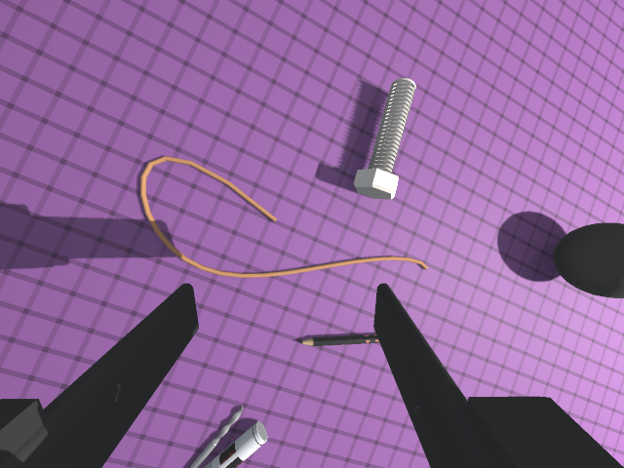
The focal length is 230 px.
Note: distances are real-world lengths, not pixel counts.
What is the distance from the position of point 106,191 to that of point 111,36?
0.109 m

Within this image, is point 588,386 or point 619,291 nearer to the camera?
point 619,291

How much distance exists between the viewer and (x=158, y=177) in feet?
0.555

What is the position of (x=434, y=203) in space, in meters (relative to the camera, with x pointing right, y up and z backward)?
(0.112, 0.028, -0.212)

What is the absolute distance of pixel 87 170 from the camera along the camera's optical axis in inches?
6.33

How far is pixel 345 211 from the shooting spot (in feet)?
0.644

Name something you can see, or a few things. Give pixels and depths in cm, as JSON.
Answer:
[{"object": "pencil", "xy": [341, 340], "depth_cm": 19.0}, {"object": "bolt", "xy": [387, 143], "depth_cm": 17.8}, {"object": "ball", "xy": [593, 259], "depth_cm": 19.3}, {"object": "battery", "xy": [241, 448], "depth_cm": 17.0}]

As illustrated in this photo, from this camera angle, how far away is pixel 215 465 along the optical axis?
168 mm

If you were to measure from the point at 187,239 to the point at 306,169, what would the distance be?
0.107 metres

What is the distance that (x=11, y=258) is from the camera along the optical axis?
15.3cm

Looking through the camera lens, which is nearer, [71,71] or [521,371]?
[71,71]

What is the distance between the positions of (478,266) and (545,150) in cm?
14.1

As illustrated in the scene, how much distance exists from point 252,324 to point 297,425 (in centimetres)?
9.4

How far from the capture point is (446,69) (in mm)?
213

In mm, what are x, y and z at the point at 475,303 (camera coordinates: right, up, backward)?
(157, -67, -221)

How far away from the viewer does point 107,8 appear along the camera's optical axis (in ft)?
0.532

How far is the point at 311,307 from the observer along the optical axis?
0.192 metres
